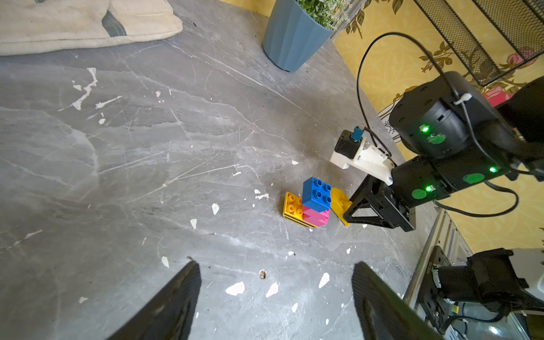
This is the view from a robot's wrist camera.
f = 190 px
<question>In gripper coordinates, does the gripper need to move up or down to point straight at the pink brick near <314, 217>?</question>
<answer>down</answer>
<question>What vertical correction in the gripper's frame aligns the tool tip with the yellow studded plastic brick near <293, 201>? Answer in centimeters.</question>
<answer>down 8.6</answer>
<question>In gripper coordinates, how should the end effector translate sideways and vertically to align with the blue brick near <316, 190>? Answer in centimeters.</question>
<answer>right 5.3 and down 4.5</answer>
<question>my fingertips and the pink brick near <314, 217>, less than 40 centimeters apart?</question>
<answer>Yes.</answer>
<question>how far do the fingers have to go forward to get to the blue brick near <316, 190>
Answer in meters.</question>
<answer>0.134</answer>
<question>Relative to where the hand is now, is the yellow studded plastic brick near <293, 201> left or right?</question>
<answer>right</answer>
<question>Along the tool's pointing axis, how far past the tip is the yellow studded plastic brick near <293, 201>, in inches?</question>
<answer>6.6</answer>
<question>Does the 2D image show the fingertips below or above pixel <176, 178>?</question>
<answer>Below.</answer>
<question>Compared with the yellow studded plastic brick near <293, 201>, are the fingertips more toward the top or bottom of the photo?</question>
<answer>Bottom.</answer>
